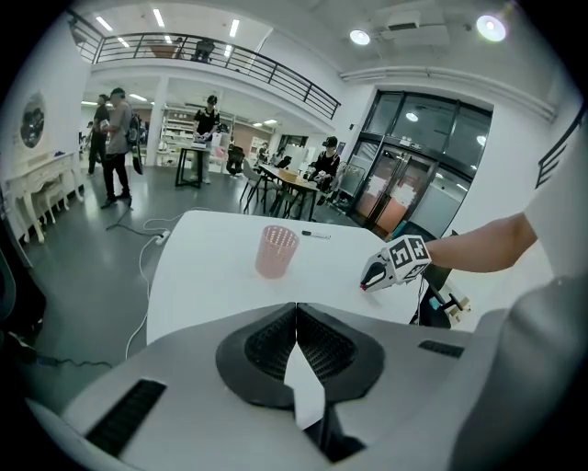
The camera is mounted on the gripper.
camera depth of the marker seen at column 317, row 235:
62 cm
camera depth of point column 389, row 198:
335 cm
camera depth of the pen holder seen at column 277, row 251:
29 cm
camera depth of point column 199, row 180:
235 cm
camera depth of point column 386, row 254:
31 cm
